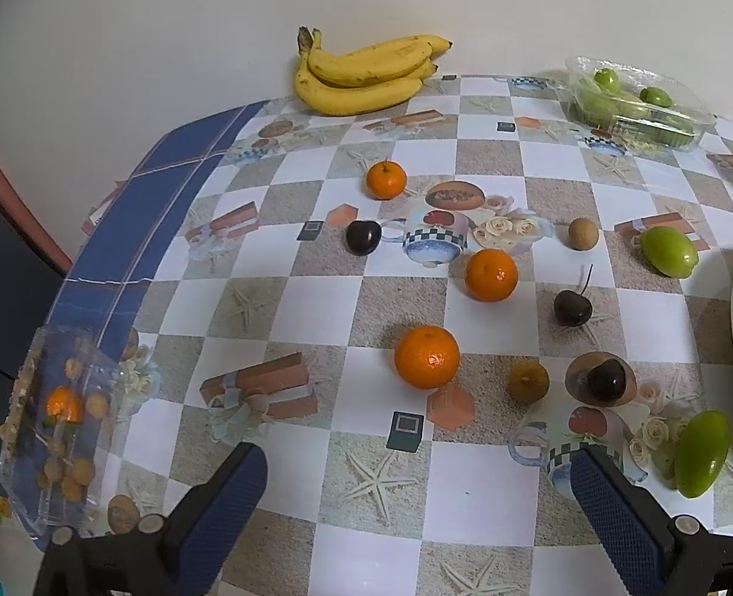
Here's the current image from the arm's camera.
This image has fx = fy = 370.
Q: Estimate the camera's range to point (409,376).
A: Looks like 8.4 in.
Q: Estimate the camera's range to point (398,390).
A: Looks like 9.3 in.
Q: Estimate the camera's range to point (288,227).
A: Looks like 13.7 in.
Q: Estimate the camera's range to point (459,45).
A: Looks like 17.1 in.
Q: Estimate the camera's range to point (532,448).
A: Looks like 7.5 in.
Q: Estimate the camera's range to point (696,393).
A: Looks like 6.9 in.
